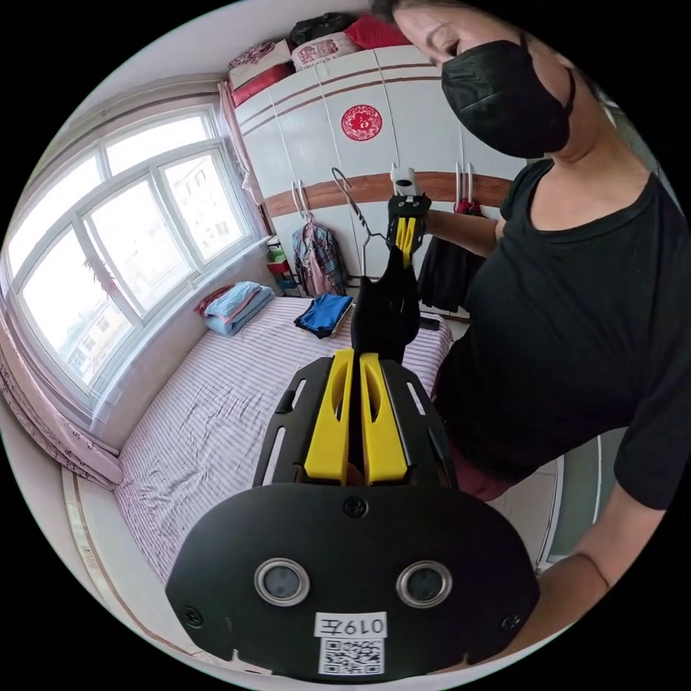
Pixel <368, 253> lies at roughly 2.0 m from the camera.
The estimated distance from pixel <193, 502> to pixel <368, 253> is 2.6 m.
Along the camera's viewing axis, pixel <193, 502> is 0.8 m out.
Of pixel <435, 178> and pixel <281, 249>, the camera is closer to pixel <435, 178>.
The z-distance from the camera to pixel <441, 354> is 1.2 m.
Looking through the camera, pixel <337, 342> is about 1.5 m away.
